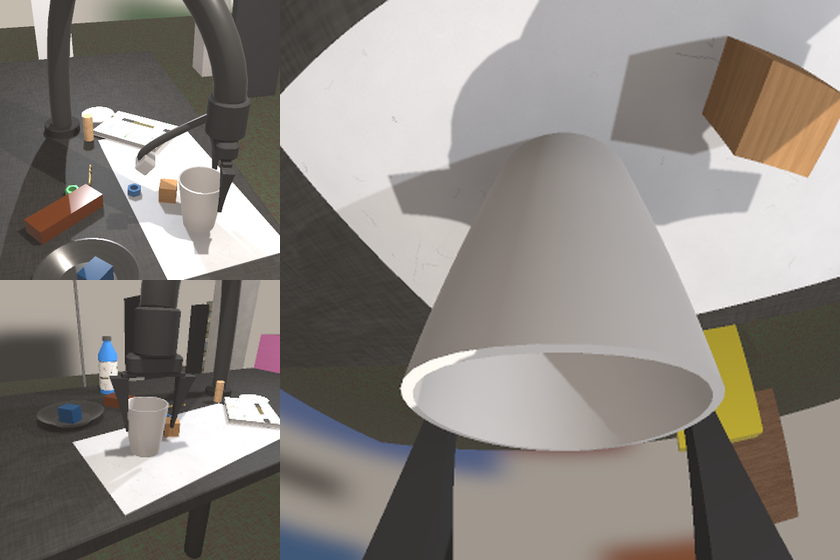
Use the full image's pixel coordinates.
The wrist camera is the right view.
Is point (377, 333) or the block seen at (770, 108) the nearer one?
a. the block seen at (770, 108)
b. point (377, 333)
a.
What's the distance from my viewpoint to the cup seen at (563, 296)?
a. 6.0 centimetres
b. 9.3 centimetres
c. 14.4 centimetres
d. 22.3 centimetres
a.
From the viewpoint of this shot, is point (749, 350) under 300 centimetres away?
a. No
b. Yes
b.
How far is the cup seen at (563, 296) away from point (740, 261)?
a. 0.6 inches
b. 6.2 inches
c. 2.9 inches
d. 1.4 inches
b.
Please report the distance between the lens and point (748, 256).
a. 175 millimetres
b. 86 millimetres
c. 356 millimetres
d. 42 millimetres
a.
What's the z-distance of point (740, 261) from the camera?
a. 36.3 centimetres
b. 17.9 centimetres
b.
